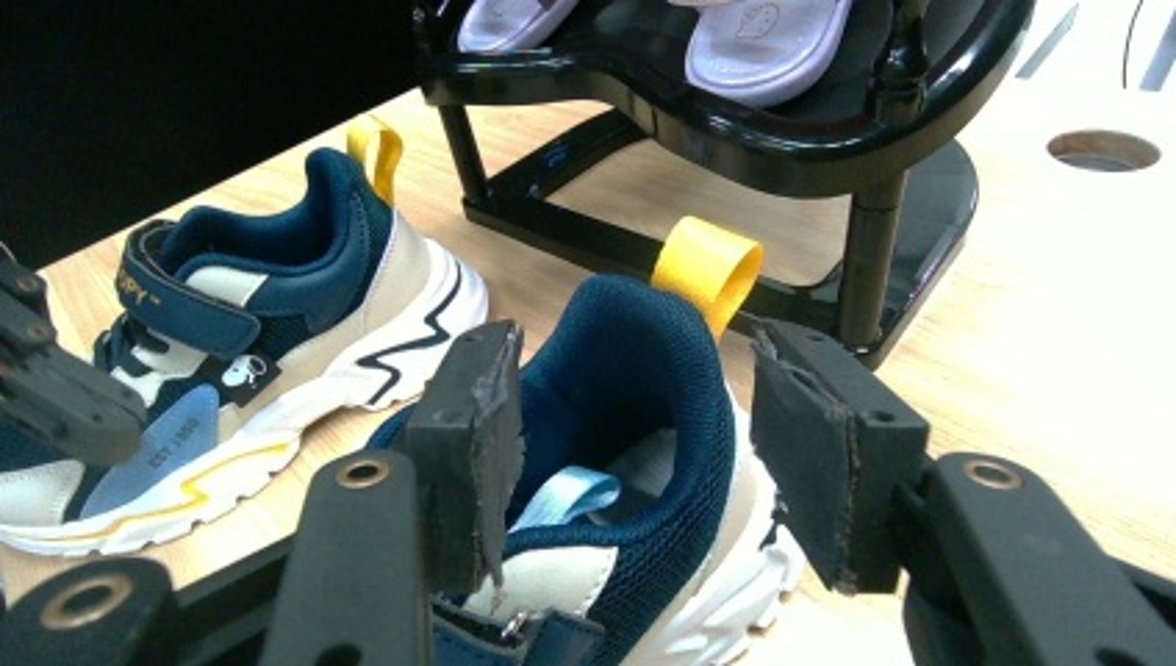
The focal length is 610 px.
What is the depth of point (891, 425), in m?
0.067
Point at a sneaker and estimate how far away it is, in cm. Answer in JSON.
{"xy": [300, 309], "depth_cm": 23.6}
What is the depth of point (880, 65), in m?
0.174
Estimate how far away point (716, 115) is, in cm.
20.6
